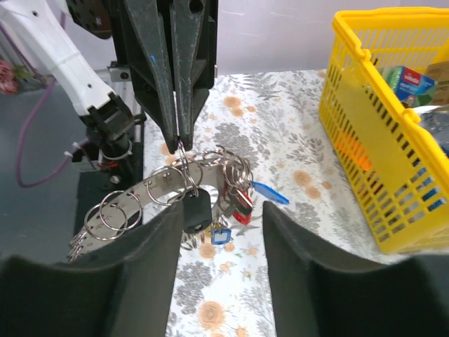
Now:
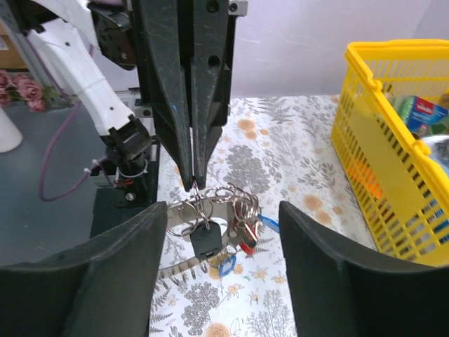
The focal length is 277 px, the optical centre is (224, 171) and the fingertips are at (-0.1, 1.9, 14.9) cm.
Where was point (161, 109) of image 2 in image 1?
[140, 68]
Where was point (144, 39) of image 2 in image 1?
out of view
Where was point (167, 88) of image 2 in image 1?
[143, 36]
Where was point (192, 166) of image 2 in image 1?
[176, 124]
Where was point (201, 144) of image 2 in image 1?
[186, 99]
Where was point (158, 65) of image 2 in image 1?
[132, 9]
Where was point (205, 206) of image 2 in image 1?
[193, 172]
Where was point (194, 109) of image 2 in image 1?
[176, 59]
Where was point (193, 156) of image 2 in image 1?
[177, 113]
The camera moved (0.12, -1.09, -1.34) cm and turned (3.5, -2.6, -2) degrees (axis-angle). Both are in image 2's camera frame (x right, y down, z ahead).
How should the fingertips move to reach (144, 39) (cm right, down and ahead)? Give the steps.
In image 1: out of view, so can't triangulate
Depth by eye ≈ 17.8 cm
Right of the camera = (x - centre x) × depth / focal length = (144 - 224) × 17.8 / 277 = -5.1 cm
Down from the camera = (y - centre y) × depth / focal length = (39 - 171) × 17.8 / 277 = -8.5 cm
Offset = (right, down, depth) - fingertips = (-5.1, -8.5, 17.8) - (-0.1, 1.9, 14.9) = (-5.0, -10.4, 2.9) cm
Between the fingers? no
